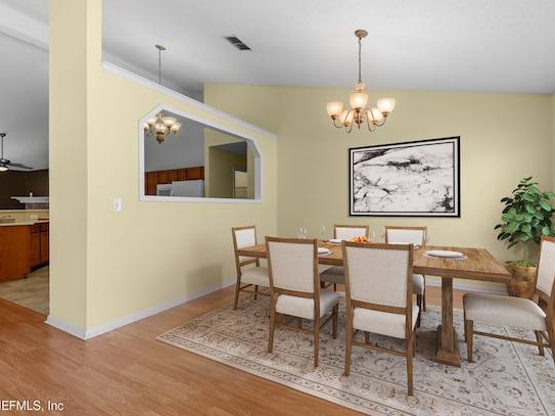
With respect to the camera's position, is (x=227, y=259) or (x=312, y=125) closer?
(x=227, y=259)

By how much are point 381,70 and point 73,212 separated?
3708 mm

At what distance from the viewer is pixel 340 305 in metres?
3.51

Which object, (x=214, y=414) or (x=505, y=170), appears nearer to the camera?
(x=214, y=414)

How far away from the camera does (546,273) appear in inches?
85.1

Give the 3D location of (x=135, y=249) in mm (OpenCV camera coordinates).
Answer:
(-1406, 415, 3050)

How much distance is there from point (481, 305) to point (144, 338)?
265 centimetres

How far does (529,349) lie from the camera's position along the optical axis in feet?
7.88

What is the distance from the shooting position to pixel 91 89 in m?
2.65

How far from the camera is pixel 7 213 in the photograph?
6143mm

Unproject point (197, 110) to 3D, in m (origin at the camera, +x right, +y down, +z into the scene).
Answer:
(-0.95, -1.16, 3.68)

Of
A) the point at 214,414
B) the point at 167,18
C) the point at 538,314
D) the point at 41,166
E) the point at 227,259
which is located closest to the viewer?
the point at 214,414

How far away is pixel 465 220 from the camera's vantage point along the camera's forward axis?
4.09 meters

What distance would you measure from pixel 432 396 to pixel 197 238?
9.37ft

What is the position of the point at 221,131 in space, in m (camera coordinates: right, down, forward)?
(-0.78, -1.06, 4.26)

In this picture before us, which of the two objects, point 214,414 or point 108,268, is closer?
point 214,414

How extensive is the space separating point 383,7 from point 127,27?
3.13 m

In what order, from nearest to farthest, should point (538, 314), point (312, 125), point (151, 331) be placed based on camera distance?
1. point (538, 314)
2. point (151, 331)
3. point (312, 125)

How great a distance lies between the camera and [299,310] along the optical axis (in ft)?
7.45

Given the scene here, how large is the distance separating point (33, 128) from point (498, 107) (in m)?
9.89

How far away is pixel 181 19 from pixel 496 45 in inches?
124

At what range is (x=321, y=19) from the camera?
9.27 ft

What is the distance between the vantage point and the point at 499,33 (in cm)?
251
